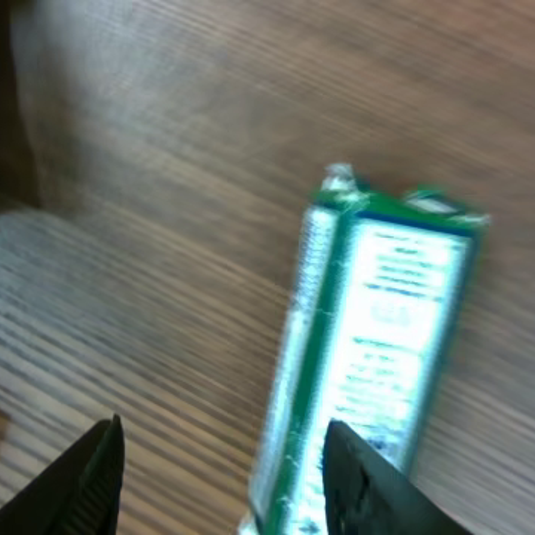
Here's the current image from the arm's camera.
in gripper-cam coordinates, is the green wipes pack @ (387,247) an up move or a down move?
Up, as the camera sees it.
